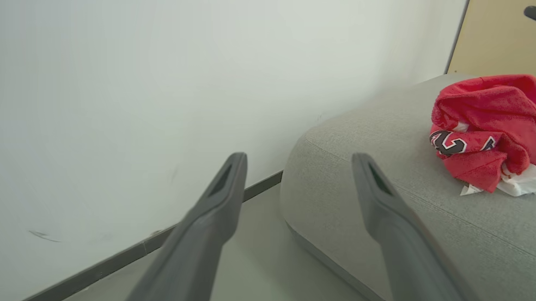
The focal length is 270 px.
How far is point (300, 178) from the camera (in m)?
0.598
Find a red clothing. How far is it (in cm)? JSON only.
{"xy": [502, 107], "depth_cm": 38.4}
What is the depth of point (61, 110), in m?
0.470
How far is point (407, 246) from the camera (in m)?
0.067
